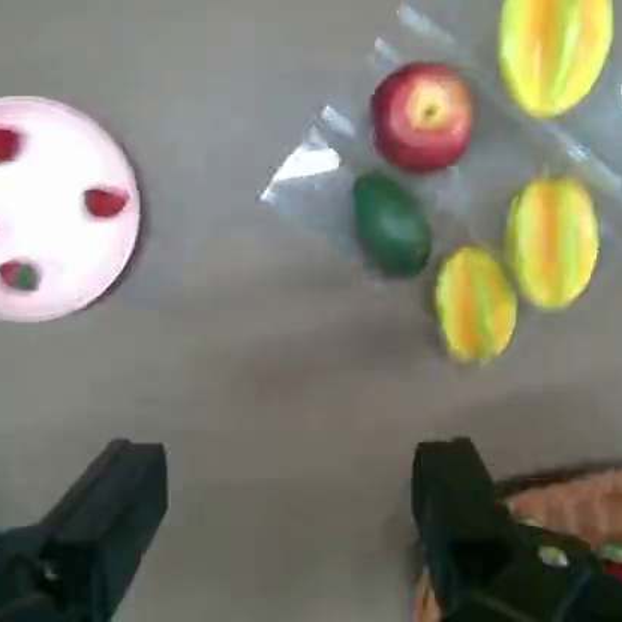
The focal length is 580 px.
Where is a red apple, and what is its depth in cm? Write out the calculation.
Location: (421, 108)
Endpoints: (416, 64), (430, 169)
Apparent size = √((430 - 416)² + (169 - 64)²) = 106 px
Physical size ≈ 7.5 cm
Distance = focal length × physical size / apparent size = 580 × 7.5 / 106 = 41.0 cm
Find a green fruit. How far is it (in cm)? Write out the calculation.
Location: (391, 221)
Endpoints: (374, 171), (408, 274)
Apparent size = √((408 - 374)² + (274 - 171)²) = 108 px
Physical size ≈ 9.6 cm
Distance = focal length × physical size / apparent size = 580 × 9.6 / 108 = 51.6 cm
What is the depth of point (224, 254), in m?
0.565
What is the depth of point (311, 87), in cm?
55.4
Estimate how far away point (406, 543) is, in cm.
61.9
